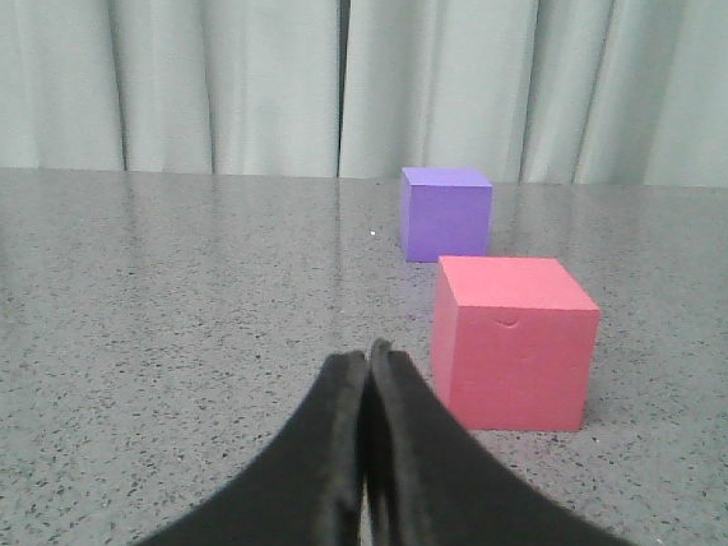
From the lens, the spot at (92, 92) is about 67.0 centimetres away.
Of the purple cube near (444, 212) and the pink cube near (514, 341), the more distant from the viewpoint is the purple cube.
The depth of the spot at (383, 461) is 9.3 centimetres.
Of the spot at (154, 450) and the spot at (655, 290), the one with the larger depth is the spot at (655, 290).
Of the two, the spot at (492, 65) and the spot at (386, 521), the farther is the spot at (492, 65).
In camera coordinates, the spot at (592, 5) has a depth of 65.8 centimetres.
